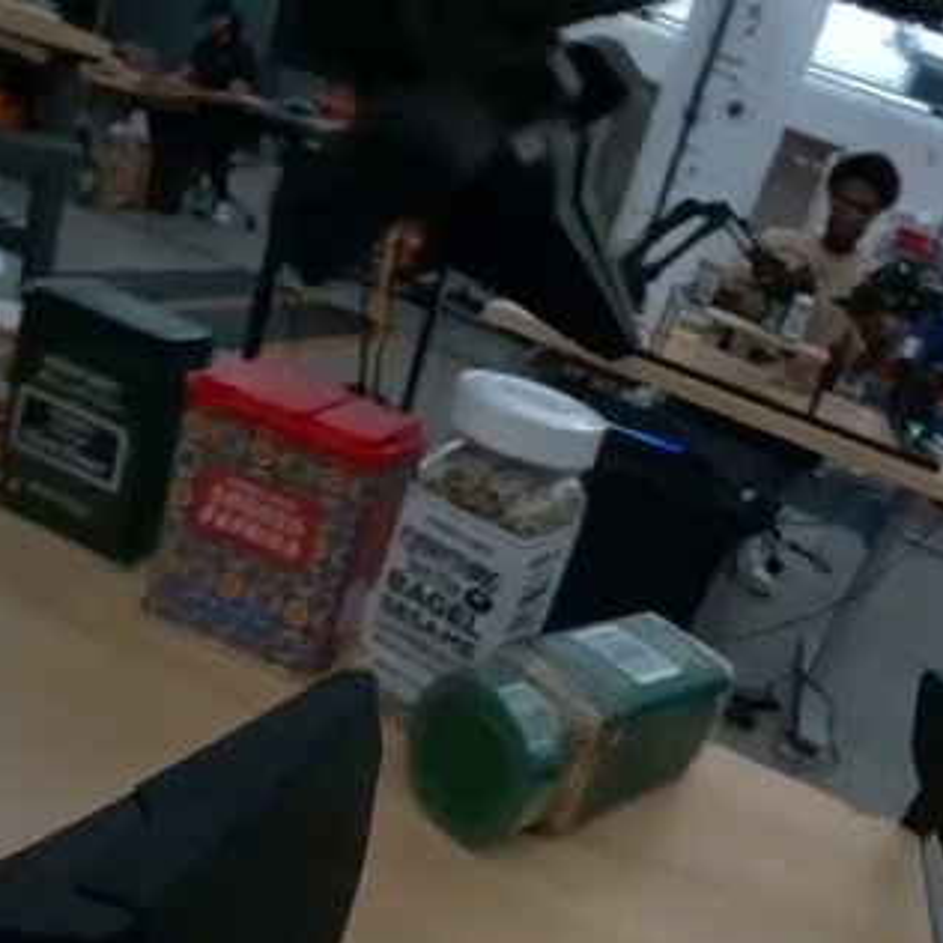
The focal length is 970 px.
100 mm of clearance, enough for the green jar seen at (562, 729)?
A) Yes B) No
A)
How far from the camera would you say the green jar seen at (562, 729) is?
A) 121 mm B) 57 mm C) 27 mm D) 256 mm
D)
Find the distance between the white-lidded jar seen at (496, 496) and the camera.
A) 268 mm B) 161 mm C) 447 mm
A)
